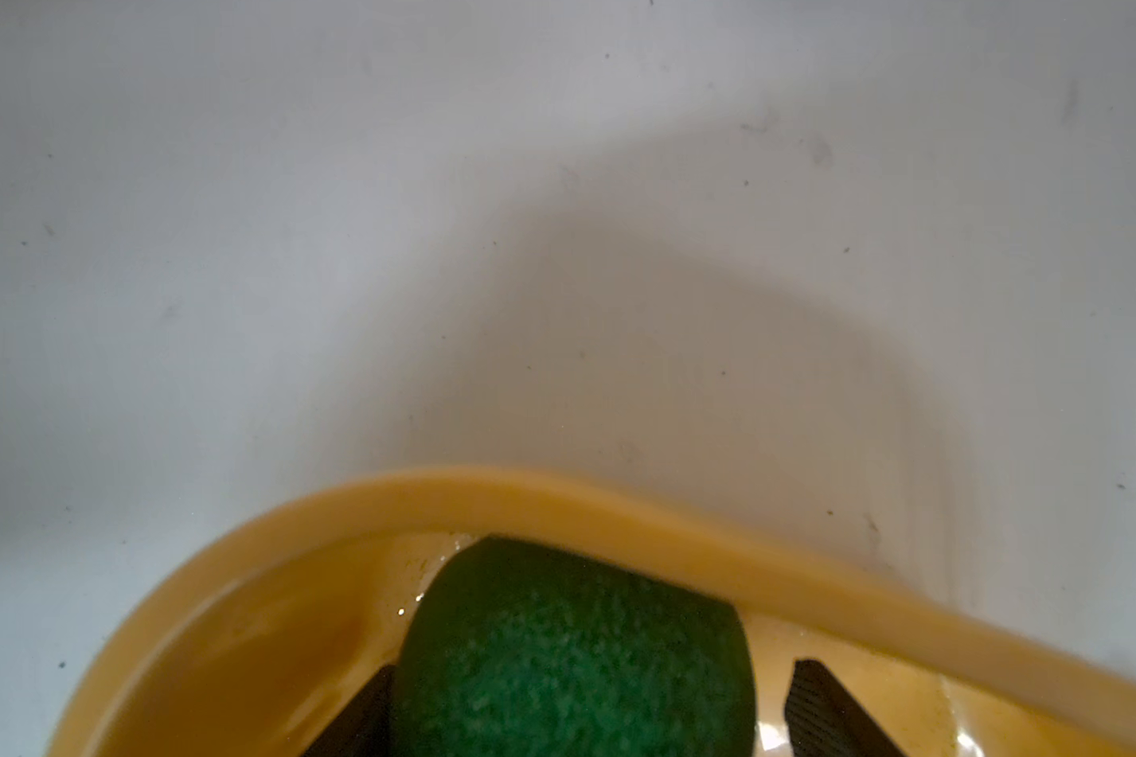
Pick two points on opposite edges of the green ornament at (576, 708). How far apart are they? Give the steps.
True size ≈ 5.6 cm
Endpoints: (391, 708), (756, 708)
Apparent size = 756 − 391 = 365 px
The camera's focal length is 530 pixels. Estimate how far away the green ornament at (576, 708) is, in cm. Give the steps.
Depth = focal length × true size ÷ apparent size = 530 × 5.6 ÷ 365 = 8.1 cm
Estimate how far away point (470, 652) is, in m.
0.078
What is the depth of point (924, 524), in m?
0.116
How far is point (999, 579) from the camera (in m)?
0.116
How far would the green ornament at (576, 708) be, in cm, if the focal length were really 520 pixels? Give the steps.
Depth = focal length × true size ÷ apparent size = 520 × 5.6 ÷ 365 = 8.0 cm
